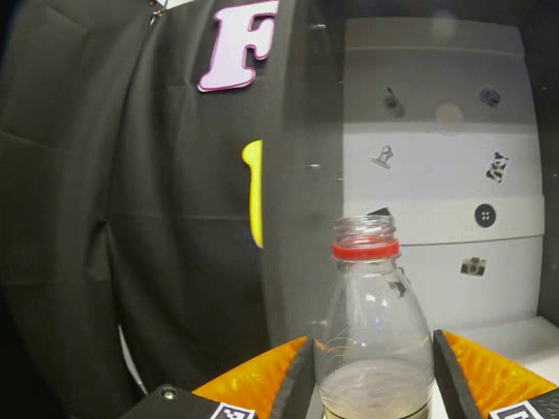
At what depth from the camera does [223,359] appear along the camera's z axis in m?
0.783

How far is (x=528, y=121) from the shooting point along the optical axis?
1.366 feet

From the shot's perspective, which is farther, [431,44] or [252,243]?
[252,243]

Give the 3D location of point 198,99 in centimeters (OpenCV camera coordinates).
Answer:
(-24.5, -33.9, 86.8)

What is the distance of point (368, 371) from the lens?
0.109 m

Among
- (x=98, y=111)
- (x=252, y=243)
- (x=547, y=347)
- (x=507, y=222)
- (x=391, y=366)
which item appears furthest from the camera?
(x=98, y=111)

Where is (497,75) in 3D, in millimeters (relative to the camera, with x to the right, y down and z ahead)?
(367, -265, 431)

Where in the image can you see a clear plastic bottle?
(376,359)

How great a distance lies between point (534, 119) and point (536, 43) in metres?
0.155

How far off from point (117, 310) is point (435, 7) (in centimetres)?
117.8

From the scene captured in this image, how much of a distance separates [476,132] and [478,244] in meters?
0.213

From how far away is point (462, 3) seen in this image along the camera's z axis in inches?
14.34

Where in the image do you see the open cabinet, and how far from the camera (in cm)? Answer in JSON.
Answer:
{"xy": [438, 142], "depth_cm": 47.1}

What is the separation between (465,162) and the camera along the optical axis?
459 mm

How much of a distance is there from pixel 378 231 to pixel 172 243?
30.69 inches

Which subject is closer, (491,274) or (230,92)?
(491,274)

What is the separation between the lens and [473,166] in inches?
17.89

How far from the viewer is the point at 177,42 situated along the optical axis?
95.9cm

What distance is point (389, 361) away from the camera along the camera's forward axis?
0.109 meters
